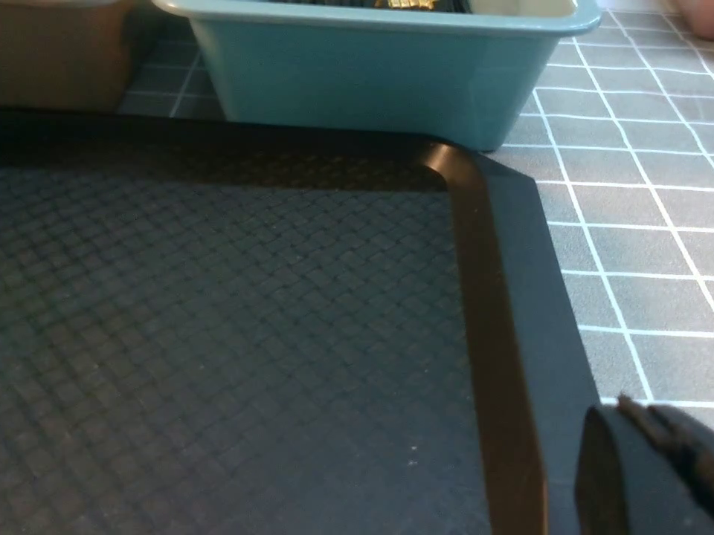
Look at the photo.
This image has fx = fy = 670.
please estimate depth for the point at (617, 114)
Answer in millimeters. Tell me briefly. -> The range from the camera to the point at (617, 114) is 468 mm.
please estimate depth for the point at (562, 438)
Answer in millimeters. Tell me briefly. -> The range from the camera to the point at (562, 438) is 215 mm.
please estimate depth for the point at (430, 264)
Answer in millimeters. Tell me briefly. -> The range from the camera to the point at (430, 264) is 332 mm.
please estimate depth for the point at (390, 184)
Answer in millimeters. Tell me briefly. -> The range from the camera to the point at (390, 184) is 381 mm.
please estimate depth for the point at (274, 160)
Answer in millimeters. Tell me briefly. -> The range from the camera to the point at (274, 160) is 393 mm.
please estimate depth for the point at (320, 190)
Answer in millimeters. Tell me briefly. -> The range from the camera to the point at (320, 190) is 374 mm.
